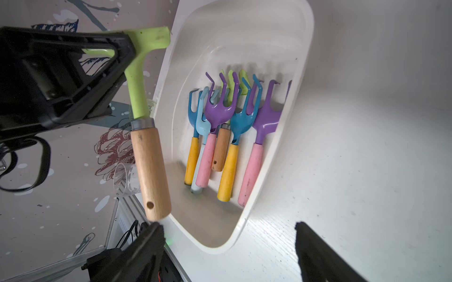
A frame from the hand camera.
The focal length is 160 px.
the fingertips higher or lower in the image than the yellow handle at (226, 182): lower
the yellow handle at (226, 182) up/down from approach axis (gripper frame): 10.3 centimetres down
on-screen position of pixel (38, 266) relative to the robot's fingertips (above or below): below
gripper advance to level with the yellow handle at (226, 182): 16.0 centimetres
